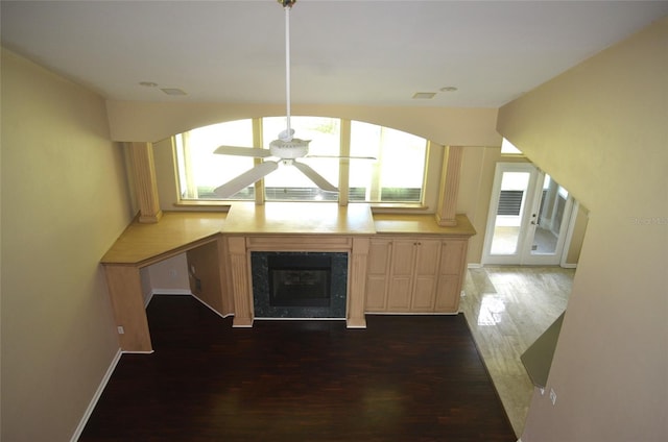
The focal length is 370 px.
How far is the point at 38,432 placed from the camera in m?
3.43

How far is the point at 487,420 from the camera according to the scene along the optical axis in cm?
440

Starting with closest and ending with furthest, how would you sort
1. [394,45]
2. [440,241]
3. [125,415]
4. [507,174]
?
[394,45] < [125,415] < [440,241] < [507,174]

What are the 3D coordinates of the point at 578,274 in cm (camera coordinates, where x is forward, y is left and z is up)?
(308, -203, -45)

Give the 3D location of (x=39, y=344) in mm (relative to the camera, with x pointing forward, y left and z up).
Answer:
(3451, 2737, -1148)

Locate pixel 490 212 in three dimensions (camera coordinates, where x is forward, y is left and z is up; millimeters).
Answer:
(7301, -3064, 174)

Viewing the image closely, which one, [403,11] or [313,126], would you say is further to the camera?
[313,126]

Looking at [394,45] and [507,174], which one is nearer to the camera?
[394,45]

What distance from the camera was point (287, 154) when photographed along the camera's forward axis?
2242 mm

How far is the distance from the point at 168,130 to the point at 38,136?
1889 mm

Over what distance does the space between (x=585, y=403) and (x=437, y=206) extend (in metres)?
3.70

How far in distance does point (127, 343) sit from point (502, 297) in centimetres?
620

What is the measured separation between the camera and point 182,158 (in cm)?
610

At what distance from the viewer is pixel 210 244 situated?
226 inches

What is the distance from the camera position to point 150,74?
3.57 m

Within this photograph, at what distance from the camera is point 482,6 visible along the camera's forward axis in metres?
2.01

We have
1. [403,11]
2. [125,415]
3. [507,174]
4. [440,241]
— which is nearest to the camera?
[403,11]

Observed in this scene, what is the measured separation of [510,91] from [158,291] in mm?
6303

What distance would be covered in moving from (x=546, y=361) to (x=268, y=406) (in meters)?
3.16

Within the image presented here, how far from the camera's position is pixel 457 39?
249 cm

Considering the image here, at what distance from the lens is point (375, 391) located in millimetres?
4785

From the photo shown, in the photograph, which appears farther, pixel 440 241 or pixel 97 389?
pixel 440 241

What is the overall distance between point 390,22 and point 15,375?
158 inches
